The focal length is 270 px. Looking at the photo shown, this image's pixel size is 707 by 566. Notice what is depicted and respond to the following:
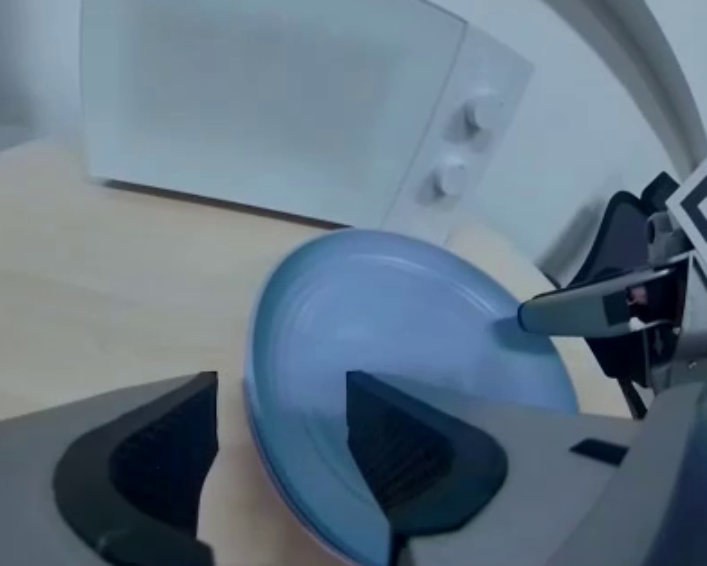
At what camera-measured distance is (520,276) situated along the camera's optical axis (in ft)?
1.534

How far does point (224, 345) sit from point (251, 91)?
21.2cm

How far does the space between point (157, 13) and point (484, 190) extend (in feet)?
2.682

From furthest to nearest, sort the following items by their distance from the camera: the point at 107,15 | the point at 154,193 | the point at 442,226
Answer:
the point at 442,226 → the point at 154,193 → the point at 107,15

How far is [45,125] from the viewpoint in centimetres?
34.8

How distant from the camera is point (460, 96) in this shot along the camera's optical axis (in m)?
0.229

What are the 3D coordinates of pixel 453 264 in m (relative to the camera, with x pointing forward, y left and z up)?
(0.210, -0.077, 0.013)

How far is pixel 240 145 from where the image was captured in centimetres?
21.9

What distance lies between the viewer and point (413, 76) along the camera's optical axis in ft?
0.685

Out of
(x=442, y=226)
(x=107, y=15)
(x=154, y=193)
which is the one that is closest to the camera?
(x=107, y=15)

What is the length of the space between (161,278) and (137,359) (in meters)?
0.073

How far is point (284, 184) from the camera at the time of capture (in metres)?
0.258

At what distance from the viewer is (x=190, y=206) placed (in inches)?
9.98

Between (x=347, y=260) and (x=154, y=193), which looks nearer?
(x=347, y=260)

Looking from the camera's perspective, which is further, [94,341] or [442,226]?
[442,226]

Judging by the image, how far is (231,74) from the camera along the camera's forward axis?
17.3cm

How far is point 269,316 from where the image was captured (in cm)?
13.8

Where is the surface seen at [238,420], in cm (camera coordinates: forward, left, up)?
(14.4, 6.3, -8.3)

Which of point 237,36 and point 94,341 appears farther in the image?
point 237,36

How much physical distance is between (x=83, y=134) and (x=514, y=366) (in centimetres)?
43.8

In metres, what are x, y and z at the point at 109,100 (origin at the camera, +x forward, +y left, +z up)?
(0.150, 0.220, 0.168)

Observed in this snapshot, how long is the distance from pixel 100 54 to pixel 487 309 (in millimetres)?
396

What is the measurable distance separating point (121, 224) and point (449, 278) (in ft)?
0.972
